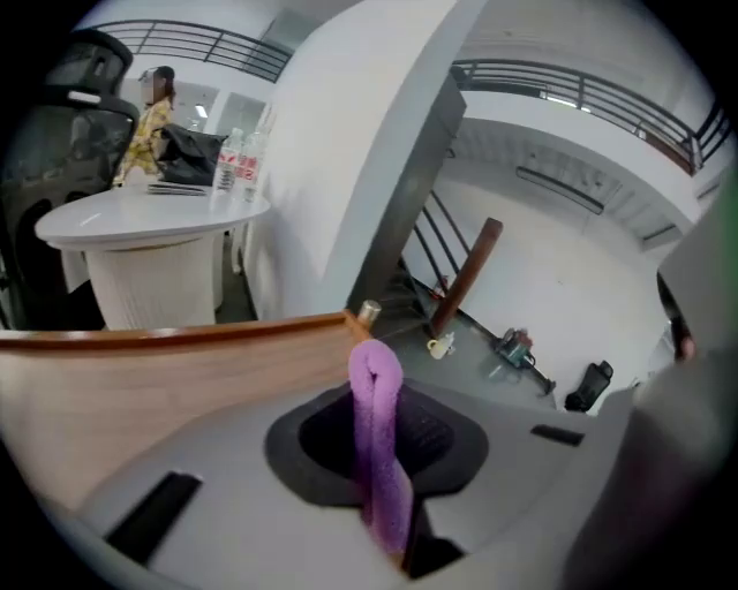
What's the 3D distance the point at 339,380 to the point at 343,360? 1.2 in
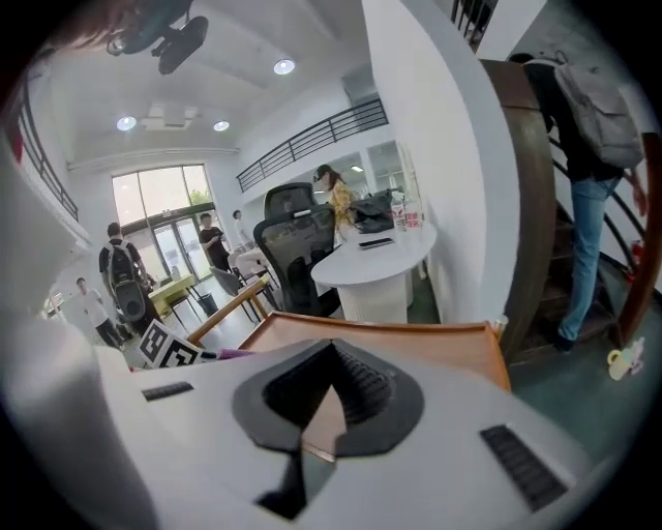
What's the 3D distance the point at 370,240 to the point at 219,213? 222.8 in
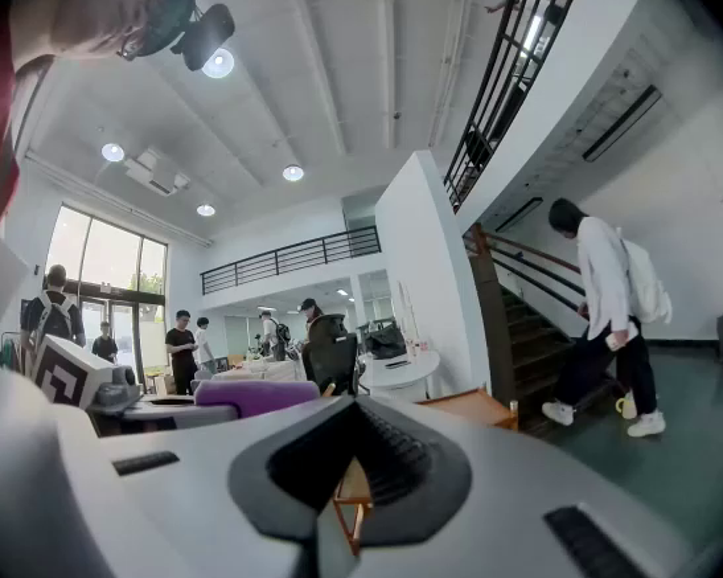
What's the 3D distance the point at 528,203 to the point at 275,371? 154.7 in
